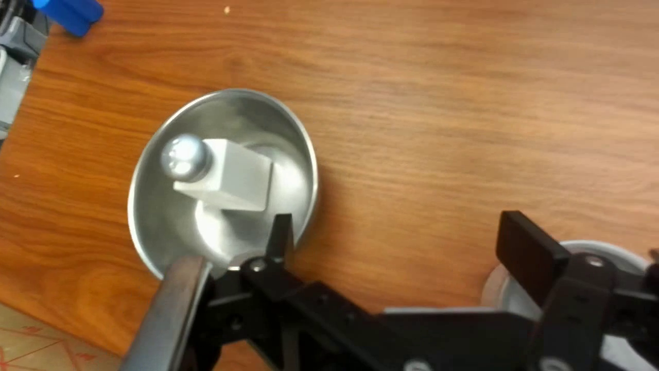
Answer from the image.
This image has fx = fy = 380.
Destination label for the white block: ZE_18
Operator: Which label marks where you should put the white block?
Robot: ZE_18
Operator: What's the distance from my viewpoint to the can at pixel (493, 288)? (Unit: millimeters)
Robot: I'd say 213 mm.
Operator: Need depth of the spot at (194, 175) from the camera. (Unit: millimeters)
Robot: It's roughly 197 mm from the lens.
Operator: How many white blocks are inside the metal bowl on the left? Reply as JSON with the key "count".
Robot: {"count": 1}
Operator: which is nearer, the spot at (549, 262) or the spot at (508, 239)
Robot: Closer: the spot at (549, 262)
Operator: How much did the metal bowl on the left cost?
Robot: I can't tell the bowl's price from the photo.
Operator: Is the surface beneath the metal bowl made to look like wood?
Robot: Yes, the surface has a brown wood-grain look.
Operator: How far off is the can at pixel (493, 288) from the spot at (124, 171)? (Unit: millimeters)
Robot: The distance is about 280 mm.
